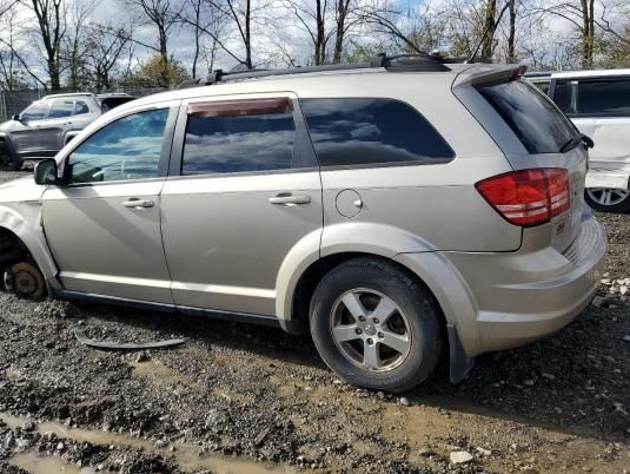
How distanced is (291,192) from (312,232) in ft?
0.85

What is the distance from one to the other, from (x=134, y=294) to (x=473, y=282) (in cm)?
237

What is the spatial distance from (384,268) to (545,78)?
261 inches

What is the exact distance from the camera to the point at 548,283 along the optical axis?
318 cm

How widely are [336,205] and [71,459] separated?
6.08ft

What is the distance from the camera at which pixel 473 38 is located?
19943mm

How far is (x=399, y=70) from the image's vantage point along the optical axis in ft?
11.6

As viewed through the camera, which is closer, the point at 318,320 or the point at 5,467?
the point at 5,467

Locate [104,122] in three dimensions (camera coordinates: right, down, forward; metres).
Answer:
(-1.50, -0.82, 4.43)

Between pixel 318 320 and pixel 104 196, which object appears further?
pixel 104 196

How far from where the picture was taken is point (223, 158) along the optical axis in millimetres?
3889

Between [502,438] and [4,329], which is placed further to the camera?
[4,329]

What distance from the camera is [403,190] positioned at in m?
3.26

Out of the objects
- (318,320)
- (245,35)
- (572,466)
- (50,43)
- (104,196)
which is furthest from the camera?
(50,43)

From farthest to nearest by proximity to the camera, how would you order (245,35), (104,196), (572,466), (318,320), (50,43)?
(50,43), (245,35), (104,196), (318,320), (572,466)

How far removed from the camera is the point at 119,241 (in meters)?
4.27

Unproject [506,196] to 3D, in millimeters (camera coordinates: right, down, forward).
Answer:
(928, -197, 3080)

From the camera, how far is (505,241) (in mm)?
3095

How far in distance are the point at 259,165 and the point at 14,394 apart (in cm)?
199

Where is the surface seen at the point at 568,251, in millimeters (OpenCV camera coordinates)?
(1345, 77, 3398)

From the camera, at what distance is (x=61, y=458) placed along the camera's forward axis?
309cm

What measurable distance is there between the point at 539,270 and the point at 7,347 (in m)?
3.54

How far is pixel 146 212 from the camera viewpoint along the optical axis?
4.09 metres
